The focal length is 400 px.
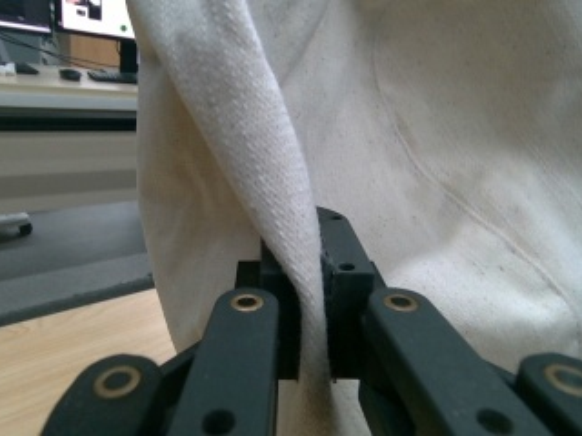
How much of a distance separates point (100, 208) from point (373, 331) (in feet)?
7.712

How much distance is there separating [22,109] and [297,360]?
1.348 m

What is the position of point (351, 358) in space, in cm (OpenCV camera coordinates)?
(1.3, 3.0, 8.6)

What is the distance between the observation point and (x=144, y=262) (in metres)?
1.733

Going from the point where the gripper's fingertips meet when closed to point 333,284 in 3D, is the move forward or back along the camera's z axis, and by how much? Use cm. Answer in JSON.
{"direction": "back", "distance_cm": 3.0}

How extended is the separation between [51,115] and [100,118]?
0.219 meters

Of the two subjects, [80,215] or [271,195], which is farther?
[80,215]

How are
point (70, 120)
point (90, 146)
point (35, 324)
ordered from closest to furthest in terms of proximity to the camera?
point (35, 324) < point (70, 120) < point (90, 146)

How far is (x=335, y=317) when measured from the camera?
0.279 ft

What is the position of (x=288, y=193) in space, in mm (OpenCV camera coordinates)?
(-1, -5, 85)

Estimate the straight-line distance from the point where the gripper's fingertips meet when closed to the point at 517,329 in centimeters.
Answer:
9.8

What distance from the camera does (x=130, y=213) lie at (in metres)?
2.159

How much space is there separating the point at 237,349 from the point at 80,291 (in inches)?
64.09

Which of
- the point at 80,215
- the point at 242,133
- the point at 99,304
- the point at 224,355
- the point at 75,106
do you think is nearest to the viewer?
the point at 224,355

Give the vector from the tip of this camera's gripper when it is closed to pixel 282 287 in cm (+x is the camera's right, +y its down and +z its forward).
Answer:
(-0.2, 0.7, -3.0)

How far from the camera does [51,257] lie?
1619 mm

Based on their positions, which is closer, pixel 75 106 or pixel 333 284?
pixel 333 284

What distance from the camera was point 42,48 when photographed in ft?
5.429

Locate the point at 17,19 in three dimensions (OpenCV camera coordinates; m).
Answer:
(-1.011, -0.737, 1.372)

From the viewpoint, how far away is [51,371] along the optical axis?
1.248 feet

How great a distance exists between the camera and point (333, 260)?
0.087 metres

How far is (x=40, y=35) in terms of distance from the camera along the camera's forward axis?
145.1cm

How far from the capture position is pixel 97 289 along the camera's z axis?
58.65 inches

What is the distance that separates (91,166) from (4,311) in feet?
1.903

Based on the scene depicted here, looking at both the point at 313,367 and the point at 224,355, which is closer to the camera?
the point at 224,355

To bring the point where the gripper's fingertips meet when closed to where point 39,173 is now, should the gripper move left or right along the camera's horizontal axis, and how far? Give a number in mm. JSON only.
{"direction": "left", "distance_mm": 852}
